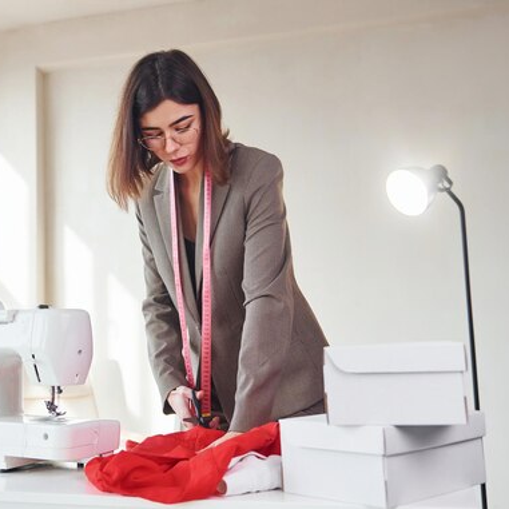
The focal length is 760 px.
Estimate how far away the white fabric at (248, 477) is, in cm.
124.1
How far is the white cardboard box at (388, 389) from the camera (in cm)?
111.1
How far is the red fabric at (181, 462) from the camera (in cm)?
125.3
